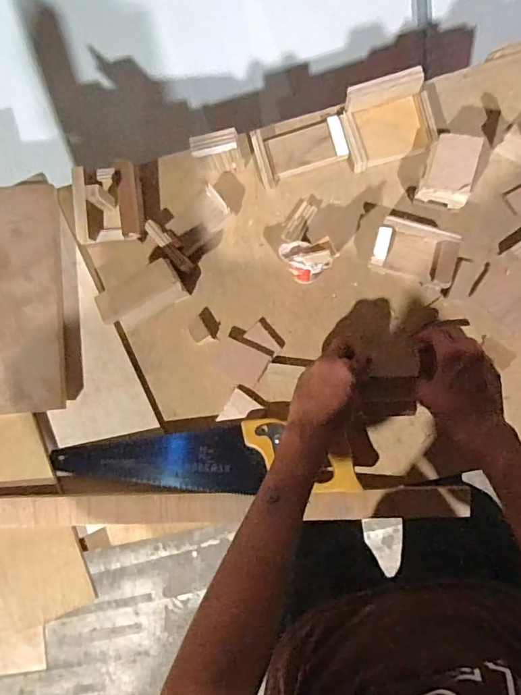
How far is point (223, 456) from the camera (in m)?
0.604
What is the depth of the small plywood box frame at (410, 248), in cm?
59.2
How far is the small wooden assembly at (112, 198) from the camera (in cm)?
64.7
